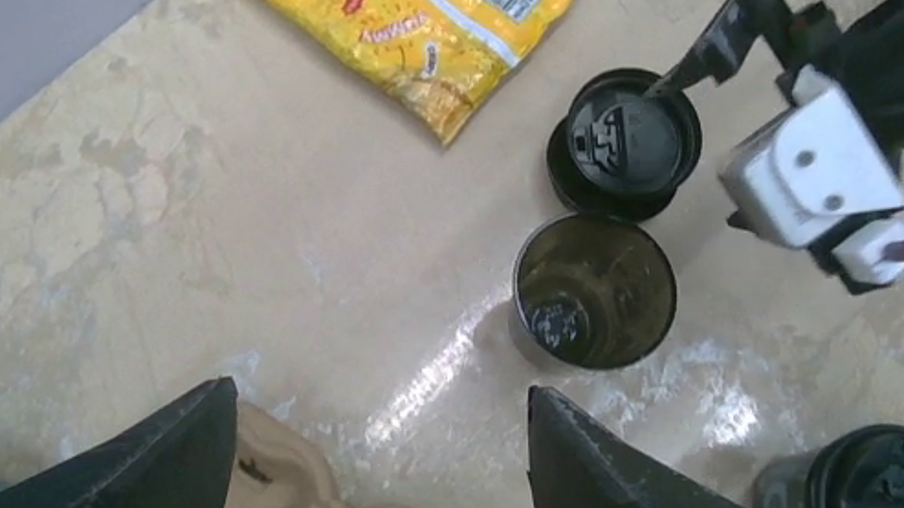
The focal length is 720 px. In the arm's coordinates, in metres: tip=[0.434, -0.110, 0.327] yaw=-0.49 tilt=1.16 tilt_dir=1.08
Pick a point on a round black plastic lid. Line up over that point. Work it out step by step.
Round black plastic lid: at (893, 492)
Where the gripper would land: (397, 476)
Offset right in the image: about 0.247 m
Offset up in the image: about -0.013 m
Image right, in the arm's axes = (cos(yaw), sin(yaw)) = (cos(-0.49), sin(-0.49)) = (0.882, -0.471)
Image up, in the arm's axes = (-sin(yaw), cos(yaw)) = (0.471, 0.882)
Move = offset right * image right + offset up * image up = 0.247 * (0.882, -0.471) + (-0.013) * (0.471, 0.882) = (0.212, -0.128) m
Goal = tip + move = (0.434, -0.110) + (0.212, -0.128) = (0.646, -0.238) m
Distance to move = sqrt(0.212^2 + (-0.128)^2) = 0.248 m
Lined up already (within 0.02 m)? 0.248 >= 0.02, so no
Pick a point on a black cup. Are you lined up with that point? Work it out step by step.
Black cup: at (593, 277)
Where the gripper would land: (397, 476)
Offset right in the image: about 0.124 m
Offset up in the image: about 0.120 m
Image right, in the arm's axes = (cos(yaw), sin(yaw)) = (cos(-0.49), sin(-0.49)) = (0.882, -0.471)
Image up, in the arm's axes = (-sin(yaw), cos(yaw)) = (0.471, 0.882)
Move = offset right * image right + offset up * image up = 0.124 * (0.882, -0.471) + 0.120 * (0.471, 0.882) = (0.166, 0.047) m
Goal = tip + move = (0.434, -0.110) + (0.166, 0.047) = (0.600, -0.063) m
Distance to move = sqrt(0.166^2 + 0.047^2) = 0.173 m
Lined up (within 0.02 m)? 0.173 >= 0.02, so no
